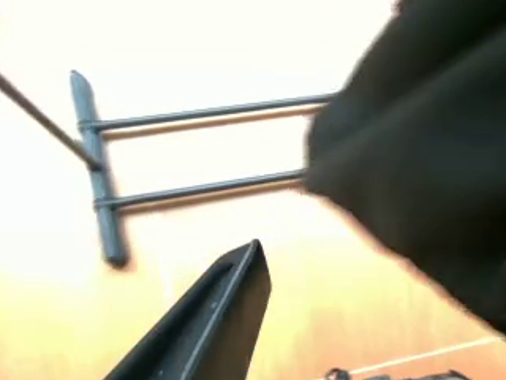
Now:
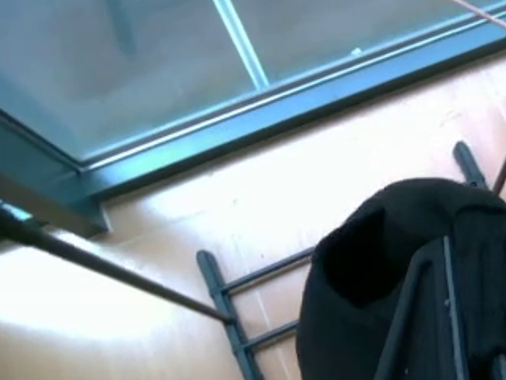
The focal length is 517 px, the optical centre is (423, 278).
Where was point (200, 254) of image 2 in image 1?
[73, 74]
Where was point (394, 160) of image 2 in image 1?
[349, 35]
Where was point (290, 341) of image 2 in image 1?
[177, 210]
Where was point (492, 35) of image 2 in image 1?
out of view
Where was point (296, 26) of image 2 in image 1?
out of view
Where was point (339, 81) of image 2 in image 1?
out of view
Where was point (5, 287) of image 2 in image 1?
out of view
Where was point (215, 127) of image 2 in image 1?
out of view
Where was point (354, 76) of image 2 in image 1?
out of view
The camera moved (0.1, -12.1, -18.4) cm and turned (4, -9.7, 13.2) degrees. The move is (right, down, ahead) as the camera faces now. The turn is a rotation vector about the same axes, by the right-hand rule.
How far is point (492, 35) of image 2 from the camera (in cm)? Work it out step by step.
Same point in image 1: out of view, so can't triangulate
Estimated depth ~ 147.8 cm
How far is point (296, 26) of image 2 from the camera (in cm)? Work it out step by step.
Same point in image 1: out of view, so can't triangulate
Estimated depth ~ 123.1 cm
